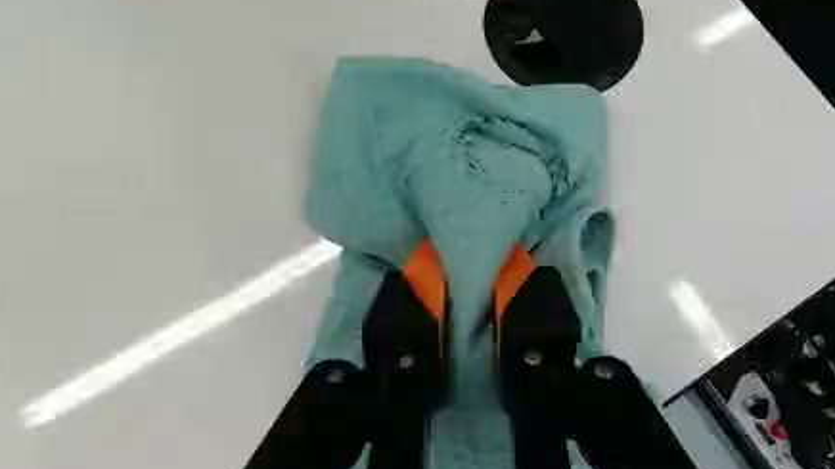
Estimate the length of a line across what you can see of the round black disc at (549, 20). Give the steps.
True span: about 9.0 cm
Endpoints: (484, 16), (643, 28)
Span in pixels = sqrt((643 - 484)^2 + (28 - 16)^2) = 159 px
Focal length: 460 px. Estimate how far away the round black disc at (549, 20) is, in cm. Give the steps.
Distance from the camera = focal length * true span / span in pixels = 460 * 9.0 / 159 = 26.0 cm
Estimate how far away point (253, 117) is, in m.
0.243
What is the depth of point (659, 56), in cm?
25.5
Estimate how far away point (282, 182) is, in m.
0.234
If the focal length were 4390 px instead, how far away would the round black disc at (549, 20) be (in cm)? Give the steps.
Distance from the camera = focal length * true span / span in pixels = 4390 * 9.0 / 159 = 248.5 cm
